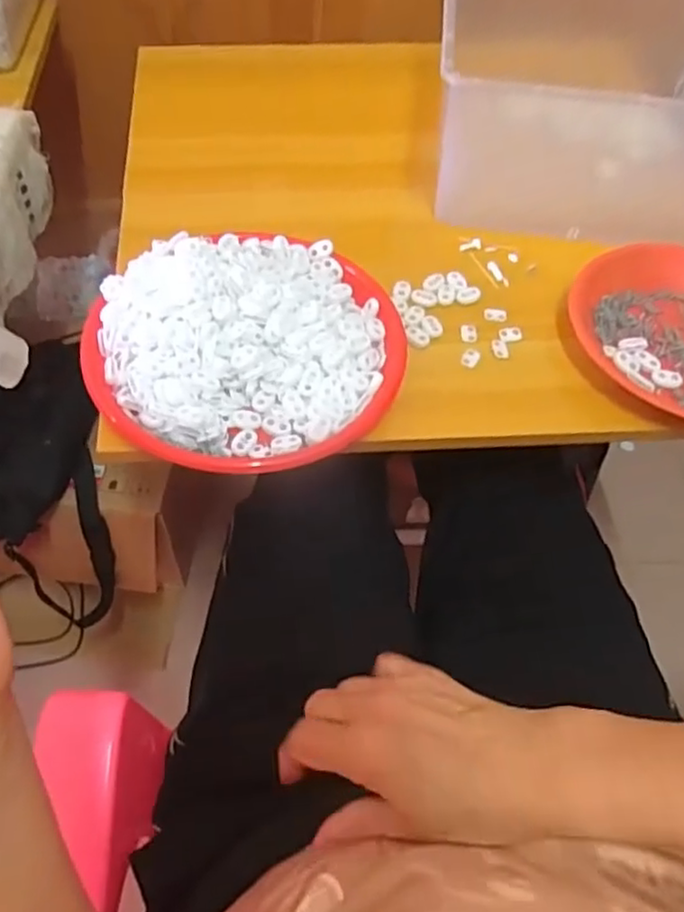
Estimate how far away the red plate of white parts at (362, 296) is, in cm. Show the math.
Edges: (91, 401), (408, 343)
Real size ≈ 24.8 cm
Size in pixels = √((408 − 91)² + (401 − 343)²) = 322 px
Focal length ≈ 670 px
Depth = focal length × real size / size in pixels = 670 × 24.8 / 322 = 51.6 cm
